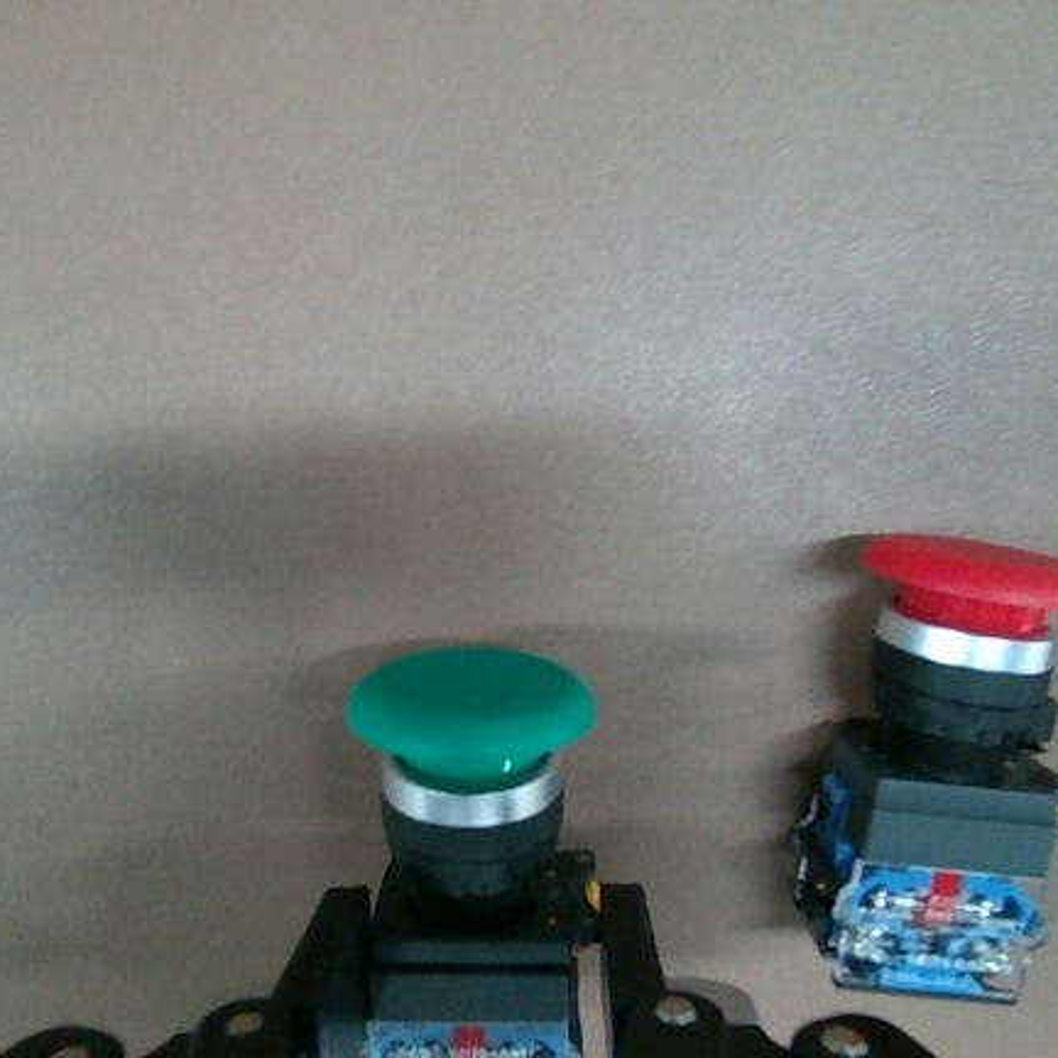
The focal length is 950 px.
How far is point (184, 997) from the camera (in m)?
0.190
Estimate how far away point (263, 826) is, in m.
0.184
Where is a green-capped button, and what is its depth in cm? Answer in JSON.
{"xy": [471, 716], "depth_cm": 13.8}
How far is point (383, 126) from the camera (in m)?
0.164
